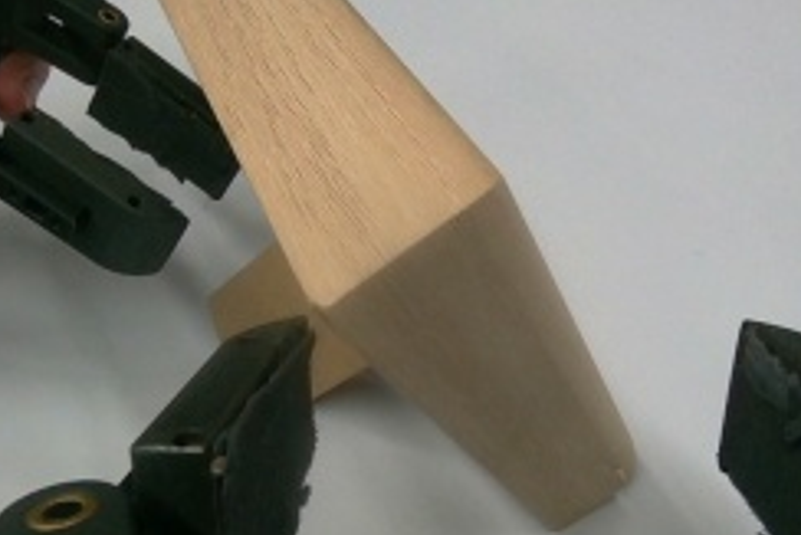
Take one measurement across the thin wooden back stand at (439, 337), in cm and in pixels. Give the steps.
Real span ≈ 13.5 cm
Edges: (187, 52), (590, 507)
Span in pixels = sqrt((590 - 187)^2 + (507 - 52)^2) = 608 px
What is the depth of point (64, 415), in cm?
21.1
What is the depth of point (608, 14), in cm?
35.7
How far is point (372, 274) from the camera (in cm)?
9.0
